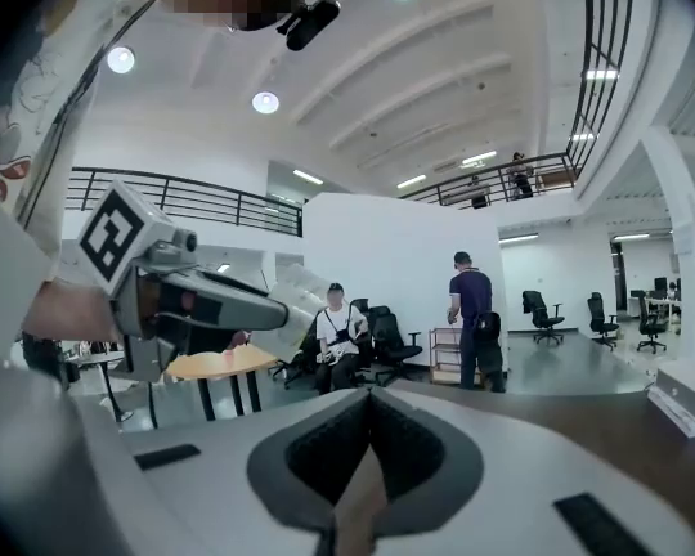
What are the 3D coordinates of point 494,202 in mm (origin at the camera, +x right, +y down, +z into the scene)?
(3423, -1874, 3773)

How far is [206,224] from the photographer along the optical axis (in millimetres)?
3630

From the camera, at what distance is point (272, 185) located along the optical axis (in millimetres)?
5334

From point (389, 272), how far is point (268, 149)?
15.641ft

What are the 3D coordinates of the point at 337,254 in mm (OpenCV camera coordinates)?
(-209, -509, 4180)

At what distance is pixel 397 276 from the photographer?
10.495 ft

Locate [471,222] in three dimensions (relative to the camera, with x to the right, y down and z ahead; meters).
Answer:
(1.769, -0.847, 2.466)

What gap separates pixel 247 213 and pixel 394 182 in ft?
19.113

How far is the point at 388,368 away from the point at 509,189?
462.1 cm

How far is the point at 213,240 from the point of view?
145.41 inches

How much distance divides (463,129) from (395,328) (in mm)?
6310

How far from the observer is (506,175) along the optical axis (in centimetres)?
337.6

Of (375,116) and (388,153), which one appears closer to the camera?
(375,116)

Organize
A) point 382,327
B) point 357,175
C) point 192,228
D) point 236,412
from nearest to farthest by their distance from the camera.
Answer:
point 236,412 < point 382,327 < point 192,228 < point 357,175

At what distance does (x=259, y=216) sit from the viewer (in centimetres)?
453.8

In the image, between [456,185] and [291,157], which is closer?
[456,185]

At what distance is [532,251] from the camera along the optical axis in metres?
3.663

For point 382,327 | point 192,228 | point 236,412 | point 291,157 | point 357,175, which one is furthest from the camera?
point 357,175

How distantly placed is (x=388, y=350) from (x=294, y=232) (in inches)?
155.46

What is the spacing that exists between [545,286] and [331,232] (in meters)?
5.359

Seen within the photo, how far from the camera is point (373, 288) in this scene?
3484mm

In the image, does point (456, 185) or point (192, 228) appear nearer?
point (192, 228)

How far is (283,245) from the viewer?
4.738 meters
